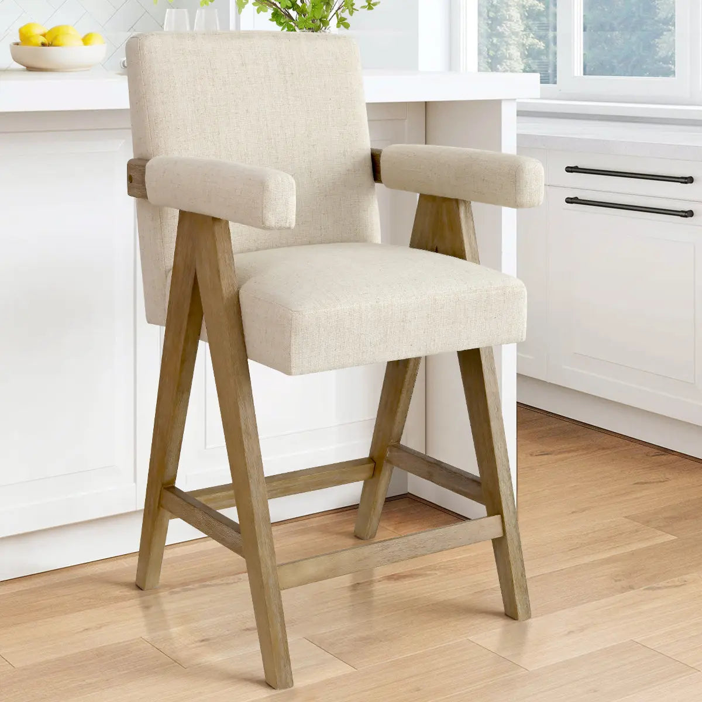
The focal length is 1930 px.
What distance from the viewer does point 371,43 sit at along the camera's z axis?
7957mm

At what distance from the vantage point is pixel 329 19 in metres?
4.40

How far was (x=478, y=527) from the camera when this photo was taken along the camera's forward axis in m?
3.44

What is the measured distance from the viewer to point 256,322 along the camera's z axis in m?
3.02

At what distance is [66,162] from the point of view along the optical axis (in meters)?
3.74

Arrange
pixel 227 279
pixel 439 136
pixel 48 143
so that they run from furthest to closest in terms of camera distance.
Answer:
pixel 439 136, pixel 48 143, pixel 227 279

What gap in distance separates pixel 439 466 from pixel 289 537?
0.61m

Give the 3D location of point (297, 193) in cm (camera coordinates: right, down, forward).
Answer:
(-10, -30, 364)

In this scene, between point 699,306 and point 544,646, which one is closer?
point 544,646

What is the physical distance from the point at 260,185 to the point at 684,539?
183 centimetres

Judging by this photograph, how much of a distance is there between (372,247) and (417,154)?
19cm

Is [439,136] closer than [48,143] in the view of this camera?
No

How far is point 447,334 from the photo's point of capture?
10.3ft

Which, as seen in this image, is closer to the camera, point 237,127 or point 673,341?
point 237,127

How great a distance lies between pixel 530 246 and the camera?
6103mm

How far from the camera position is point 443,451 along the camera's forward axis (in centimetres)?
468

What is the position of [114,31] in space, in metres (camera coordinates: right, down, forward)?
(-0.98, -1.32, 8.00)

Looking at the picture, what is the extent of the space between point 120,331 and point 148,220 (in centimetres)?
61

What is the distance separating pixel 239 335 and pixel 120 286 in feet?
3.02

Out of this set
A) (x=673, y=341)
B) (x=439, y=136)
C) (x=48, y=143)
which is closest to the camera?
(x=48, y=143)

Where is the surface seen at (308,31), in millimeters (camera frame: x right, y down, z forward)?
(-97, -721, 4350)

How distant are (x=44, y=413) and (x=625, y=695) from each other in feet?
4.52

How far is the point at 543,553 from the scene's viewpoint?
4.15m
